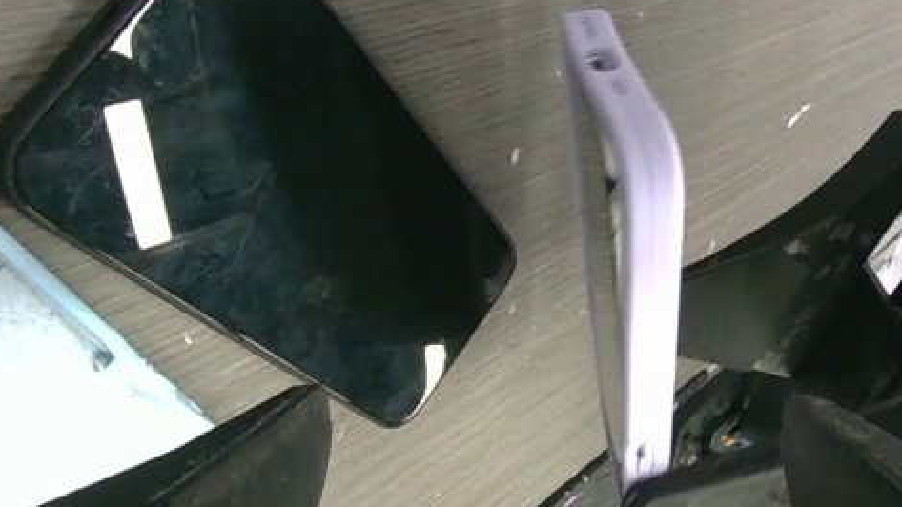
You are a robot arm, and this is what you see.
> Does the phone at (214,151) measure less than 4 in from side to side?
Yes.
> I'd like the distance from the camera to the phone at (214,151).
~6.6 in.
